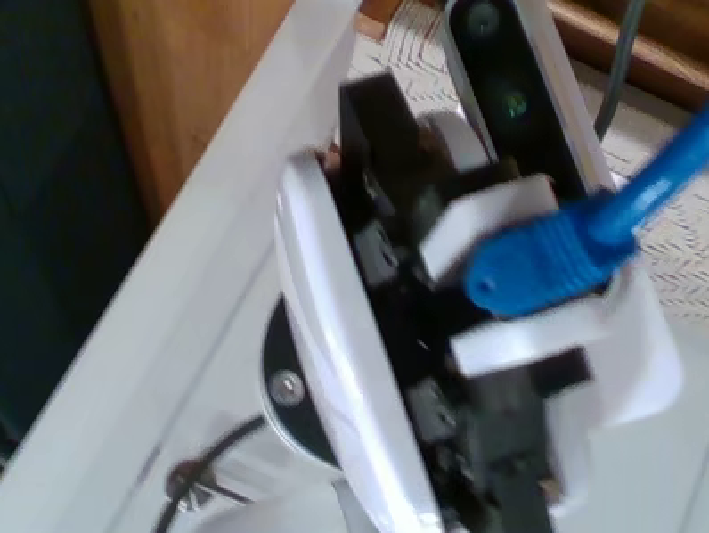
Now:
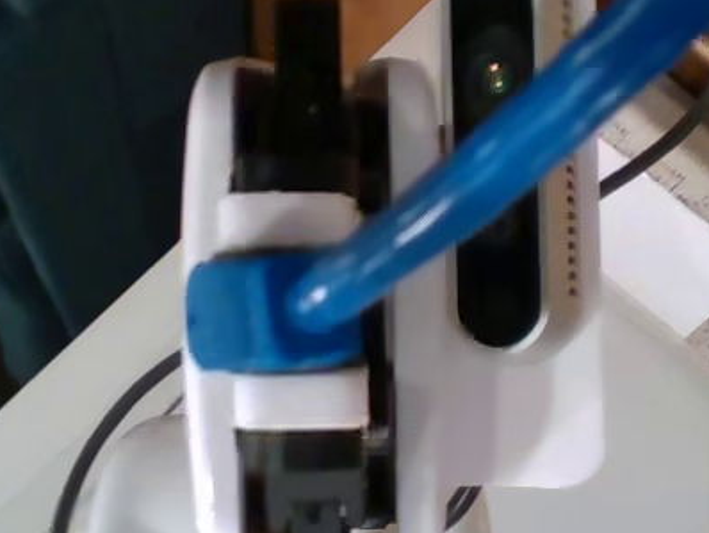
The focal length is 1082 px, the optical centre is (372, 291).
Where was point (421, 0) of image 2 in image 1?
[274, 18]
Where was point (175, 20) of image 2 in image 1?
[33, 91]
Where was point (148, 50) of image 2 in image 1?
[14, 128]
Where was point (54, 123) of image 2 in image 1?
out of view
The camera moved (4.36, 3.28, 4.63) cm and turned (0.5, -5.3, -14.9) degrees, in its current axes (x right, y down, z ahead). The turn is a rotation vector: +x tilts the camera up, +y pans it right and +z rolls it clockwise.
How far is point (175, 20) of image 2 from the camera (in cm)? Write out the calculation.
In image 1: (33, 91)
Lens distortion: small
Corrected for the turn = (33, 91) rotated by (-0.5, 5.3, 14.9) degrees = (199, 39)
Parallax in x = 199 - 175 = 24 px
Pixels from centre = 199 - 372 = -173 px
Depth = (focal length * move right - pixels from centre * move ahead) / parallax = (1082 * 4.36 - (-173) * 4.63) / 24 = (4717.52 - (-800.99)) / 24 = 5518.51 / 24 = 229.9 cm
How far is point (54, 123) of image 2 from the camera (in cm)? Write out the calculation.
In image 1: out of view, so can't triangulate
Estimated depth ~ 215.5 cm
